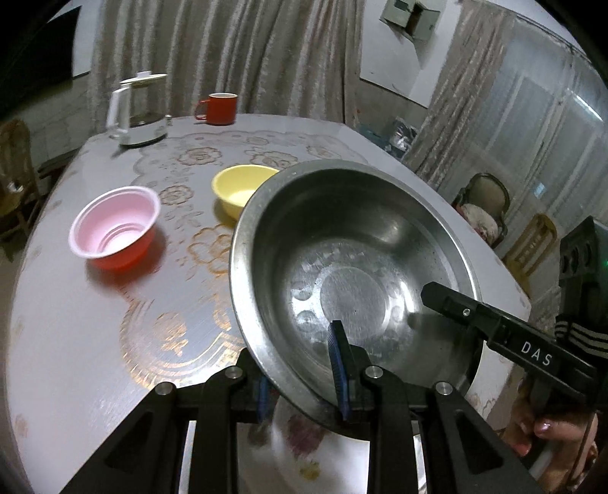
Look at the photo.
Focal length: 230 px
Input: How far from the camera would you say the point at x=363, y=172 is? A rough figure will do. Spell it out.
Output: fifteen centimetres
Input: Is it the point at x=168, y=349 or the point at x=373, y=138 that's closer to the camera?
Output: the point at x=168, y=349
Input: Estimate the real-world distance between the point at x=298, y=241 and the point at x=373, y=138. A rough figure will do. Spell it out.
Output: two hundred forty-four centimetres
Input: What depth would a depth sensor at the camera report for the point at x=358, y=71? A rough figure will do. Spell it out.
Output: one hundred thirty-two centimetres
